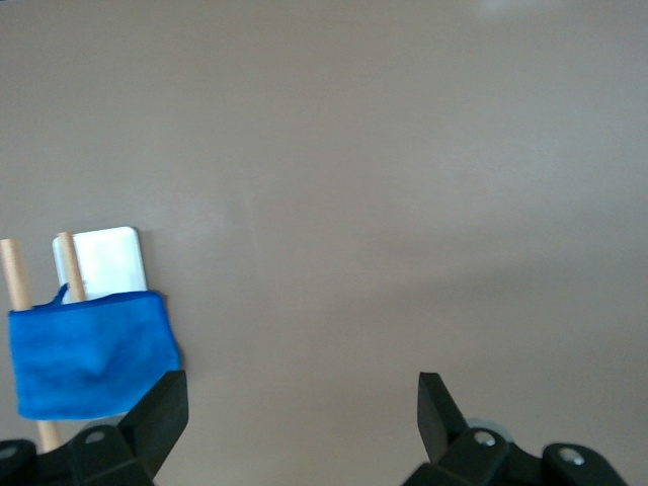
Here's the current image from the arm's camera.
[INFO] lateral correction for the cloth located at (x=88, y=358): left
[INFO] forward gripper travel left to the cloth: 0.25 m
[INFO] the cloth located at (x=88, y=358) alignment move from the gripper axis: left by 0.25 m / down by 0.08 m
